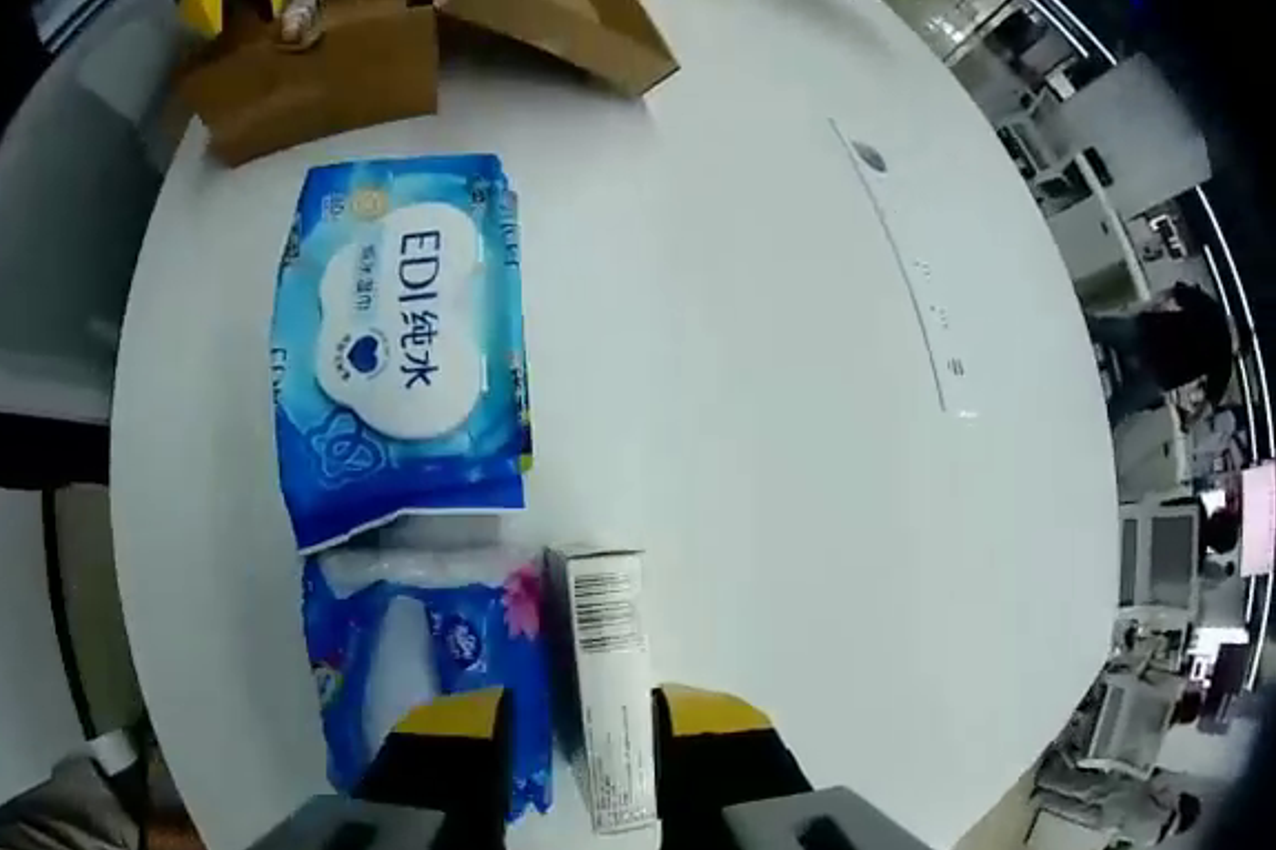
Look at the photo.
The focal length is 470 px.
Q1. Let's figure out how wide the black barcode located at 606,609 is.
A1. roughly 2.1 centimetres

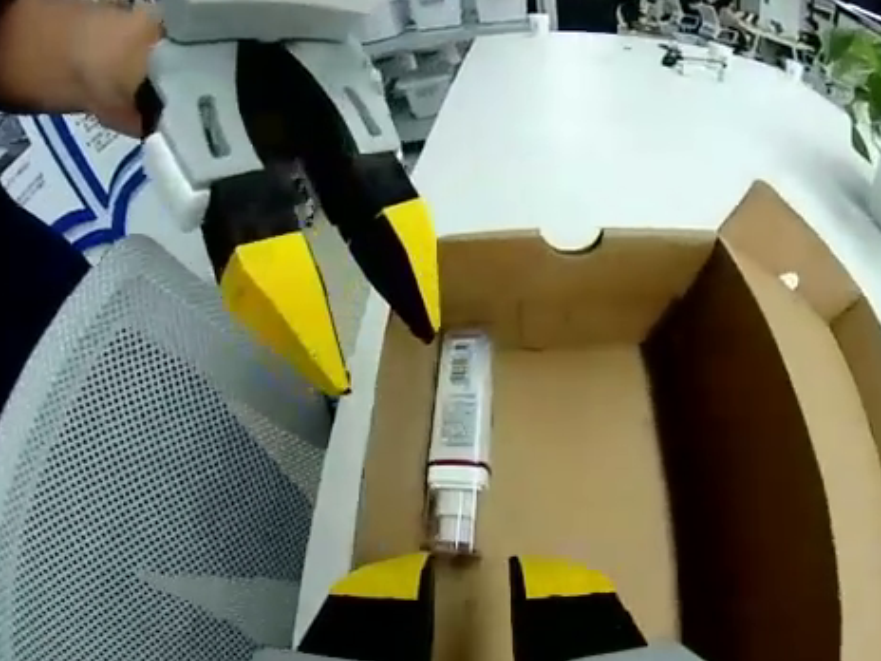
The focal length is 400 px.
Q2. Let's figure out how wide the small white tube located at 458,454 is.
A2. roughly 2.7 centimetres

